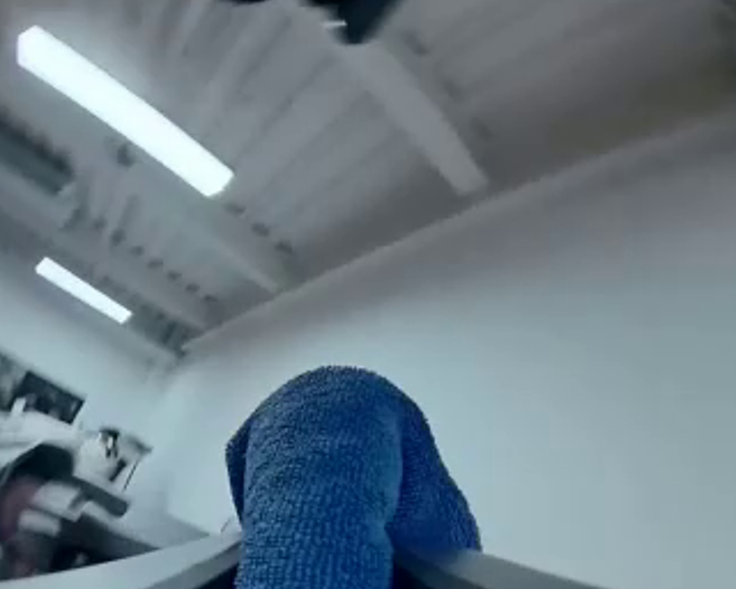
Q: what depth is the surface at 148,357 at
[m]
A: 4.02 metres
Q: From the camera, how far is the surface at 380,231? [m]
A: 2.18 metres
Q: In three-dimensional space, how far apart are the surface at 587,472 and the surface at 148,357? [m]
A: 4.80 metres
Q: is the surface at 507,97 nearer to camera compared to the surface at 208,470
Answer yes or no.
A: Yes
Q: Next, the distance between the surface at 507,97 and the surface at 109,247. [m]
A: 3.62 metres
